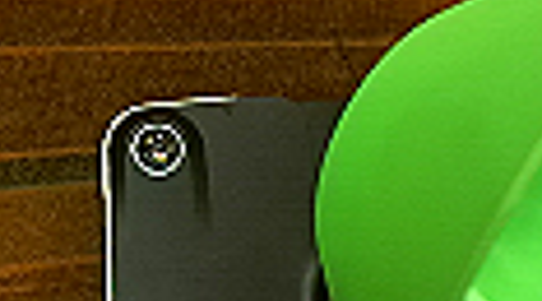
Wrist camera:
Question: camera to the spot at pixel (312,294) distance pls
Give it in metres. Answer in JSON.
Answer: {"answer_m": 0.442}

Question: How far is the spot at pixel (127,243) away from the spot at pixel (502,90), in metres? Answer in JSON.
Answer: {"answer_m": 0.392}

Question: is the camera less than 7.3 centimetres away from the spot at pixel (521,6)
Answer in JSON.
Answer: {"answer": false}

